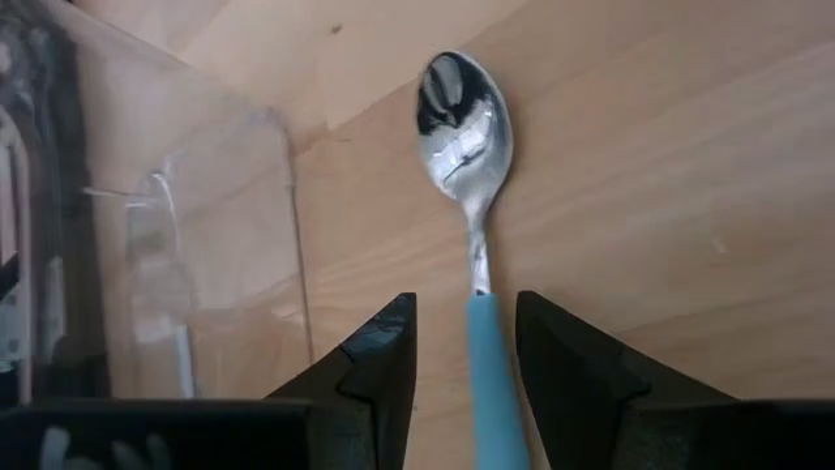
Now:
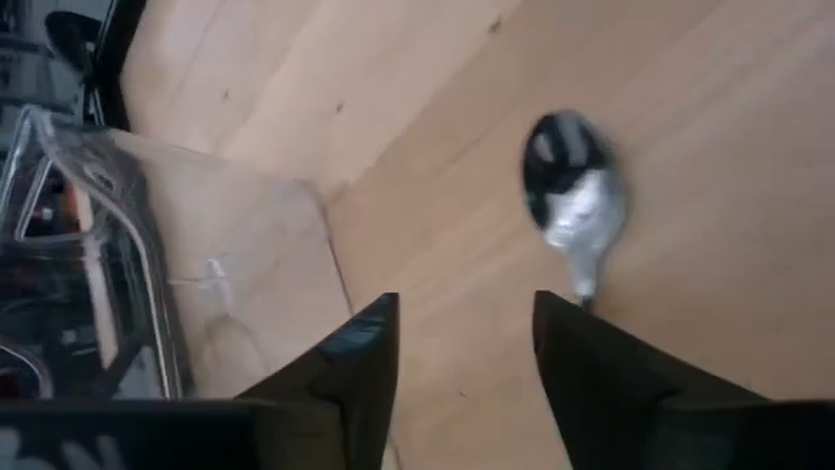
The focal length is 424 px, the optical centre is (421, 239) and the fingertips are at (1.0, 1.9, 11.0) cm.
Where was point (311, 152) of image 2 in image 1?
[290, 77]
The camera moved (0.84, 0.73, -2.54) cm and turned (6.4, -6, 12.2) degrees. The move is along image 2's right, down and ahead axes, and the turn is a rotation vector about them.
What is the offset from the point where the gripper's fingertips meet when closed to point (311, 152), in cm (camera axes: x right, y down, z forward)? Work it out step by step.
Same point in image 1: (290, 77)
Lens distortion: small
With the camera's turn undone = (290, 77) rotated by (-6.4, 6, -12.2) degrees = (316, 157)
Parallax in x = 316 - 311 = 5 px, too small to triangulate
Depth ≈ 21.4 cm
Right of the camera = (x - centre x) × depth / focal length = (311 - 421) × 21.4 / 424 = -5.6 cm
Down from the camera = (y - centre y) × depth / focal length = (152 - 239) × 21.4 / 424 = -4.4 cm
From the fingertips = (right, down, depth) - fingertips = (-5.6, -4.4, 21.4) - (1.0, 1.9, 11.0) = (-6.6, -6.3, 10.4) cm
Would closing now pinch that exact spot? no
